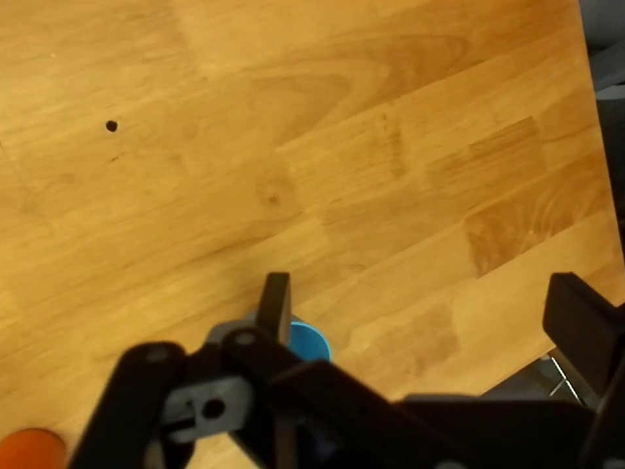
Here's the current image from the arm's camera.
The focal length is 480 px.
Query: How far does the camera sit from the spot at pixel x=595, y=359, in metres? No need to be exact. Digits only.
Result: 0.13
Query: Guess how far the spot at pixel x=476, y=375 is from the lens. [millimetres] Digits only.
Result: 573
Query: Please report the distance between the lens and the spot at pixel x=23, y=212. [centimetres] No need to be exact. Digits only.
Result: 40
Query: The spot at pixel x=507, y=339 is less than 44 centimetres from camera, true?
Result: no
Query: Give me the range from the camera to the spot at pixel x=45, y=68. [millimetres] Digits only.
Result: 383
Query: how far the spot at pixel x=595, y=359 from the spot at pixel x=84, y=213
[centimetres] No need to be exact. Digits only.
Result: 39
